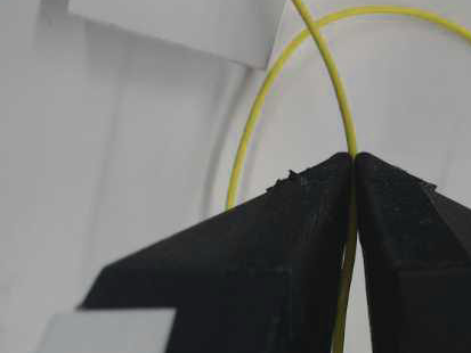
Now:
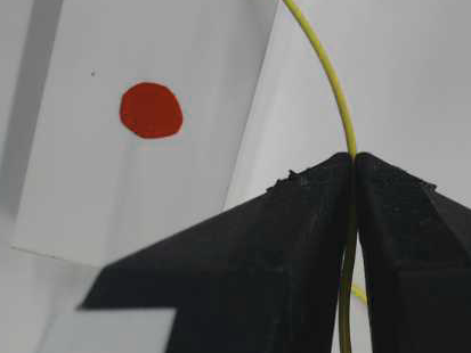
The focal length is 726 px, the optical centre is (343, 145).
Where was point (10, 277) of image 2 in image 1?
[61, 64]
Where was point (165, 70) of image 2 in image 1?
out of view
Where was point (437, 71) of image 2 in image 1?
out of view
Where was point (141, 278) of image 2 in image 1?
on the gripper
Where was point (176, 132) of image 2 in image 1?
out of view
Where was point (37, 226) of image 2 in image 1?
out of view
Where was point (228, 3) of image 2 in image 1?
out of view
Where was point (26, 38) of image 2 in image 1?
out of view
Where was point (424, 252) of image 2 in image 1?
on the gripper
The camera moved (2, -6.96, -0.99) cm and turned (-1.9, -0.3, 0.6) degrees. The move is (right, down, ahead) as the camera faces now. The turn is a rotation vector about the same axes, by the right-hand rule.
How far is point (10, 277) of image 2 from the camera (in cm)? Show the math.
In image 1: (61, 64)
Lens distortion: small
Corrected for the turn = (61, 64) rotated by (1.9, 0.3, -0.6) degrees = (63, 43)
Disparity in y = 43 - 277 = -234 px
Pixels from centre = 43 - 145 = -102 px
Depth = (focal length · move down - pixels from centre · move ahead) / disparity = (726 · (-6.96) - (-102) · (-0.99)) / (-234) = (-5052.96 - 100.98) / (-234) = -5153.94 / (-234) = 22.0 cm
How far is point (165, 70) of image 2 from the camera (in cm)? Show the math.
In image 1: out of view, so can't triangulate
Depth by eye ≈ 19.5 cm
